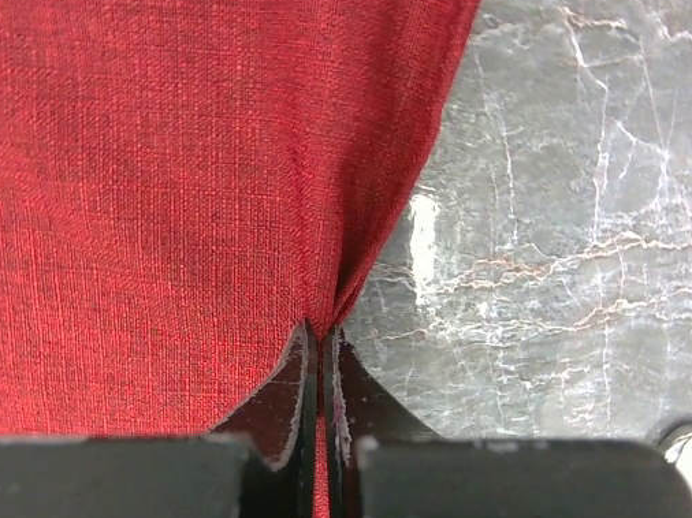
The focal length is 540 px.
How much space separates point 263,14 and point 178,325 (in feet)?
0.281

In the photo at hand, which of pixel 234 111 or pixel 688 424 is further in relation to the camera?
pixel 688 424

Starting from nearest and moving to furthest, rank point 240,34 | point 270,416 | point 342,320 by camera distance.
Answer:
point 270,416, point 240,34, point 342,320

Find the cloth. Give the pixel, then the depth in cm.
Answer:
(127, 142), 13.6 cm

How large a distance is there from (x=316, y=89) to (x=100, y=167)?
6.0 cm

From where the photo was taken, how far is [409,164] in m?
0.140

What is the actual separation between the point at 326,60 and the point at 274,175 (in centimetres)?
3.1

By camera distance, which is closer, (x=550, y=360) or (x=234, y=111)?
(x=234, y=111)

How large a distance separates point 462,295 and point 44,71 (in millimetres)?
124

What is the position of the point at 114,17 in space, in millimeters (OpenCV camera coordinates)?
(-57, -59, 128)

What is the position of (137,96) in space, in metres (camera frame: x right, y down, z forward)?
(-0.053, -0.041, 0.133)

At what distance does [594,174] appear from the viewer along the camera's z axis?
14.2 cm

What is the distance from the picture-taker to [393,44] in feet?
0.428

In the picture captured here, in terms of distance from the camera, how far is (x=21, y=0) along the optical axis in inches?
5.00

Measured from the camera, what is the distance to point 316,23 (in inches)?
5.03

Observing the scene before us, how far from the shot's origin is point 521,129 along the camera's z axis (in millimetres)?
139

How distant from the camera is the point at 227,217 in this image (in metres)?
0.142

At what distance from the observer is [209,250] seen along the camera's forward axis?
0.472 ft
